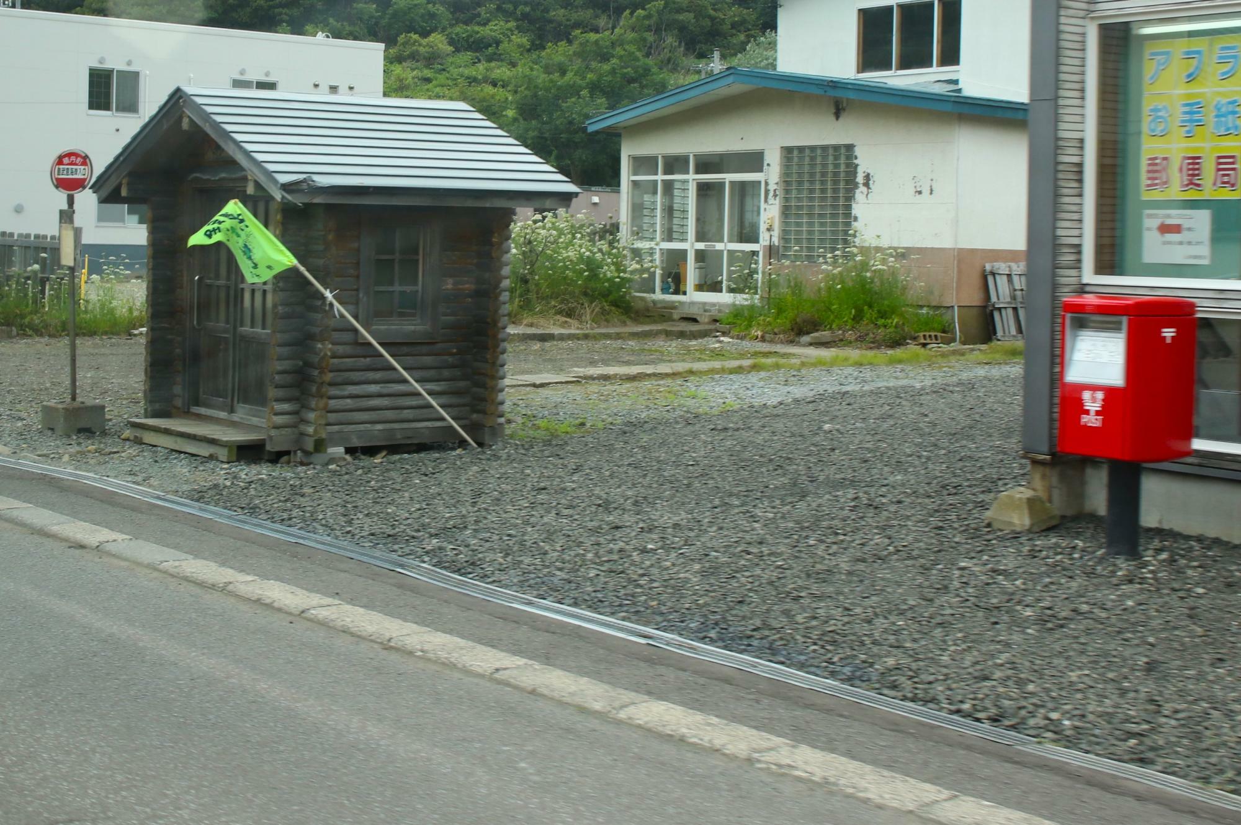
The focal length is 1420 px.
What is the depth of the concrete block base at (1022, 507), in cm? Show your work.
Endpoints: (985, 516), (1060, 519)
Actual size ≈ 40.5 cm
Size in pixels = √((1060 − 985)² + (519 − 516)²) = 75 px
Depth = focal length × actual size ÷ size in pixels = 1420 × 40.5 ÷ 75 = 766.8 cm
